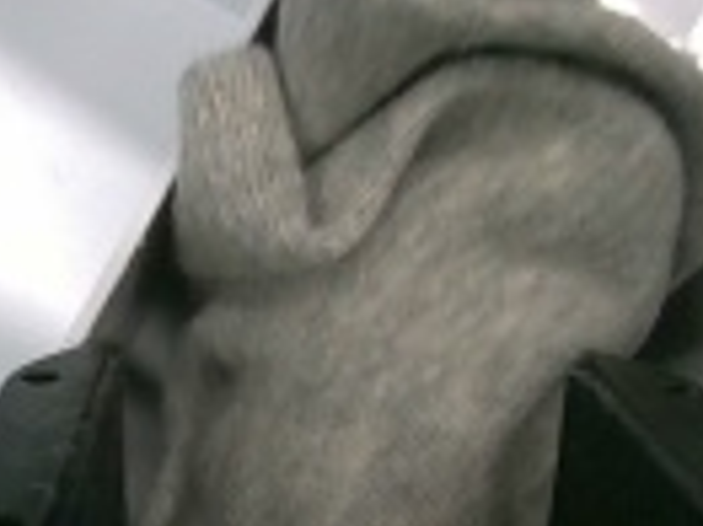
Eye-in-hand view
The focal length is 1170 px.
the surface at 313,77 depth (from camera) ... 9 cm
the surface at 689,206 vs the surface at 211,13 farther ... the surface at 211,13
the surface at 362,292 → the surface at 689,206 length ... 3 cm
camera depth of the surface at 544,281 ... 9 cm
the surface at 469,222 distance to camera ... 9 cm
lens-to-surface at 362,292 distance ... 9 cm
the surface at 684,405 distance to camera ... 9 cm
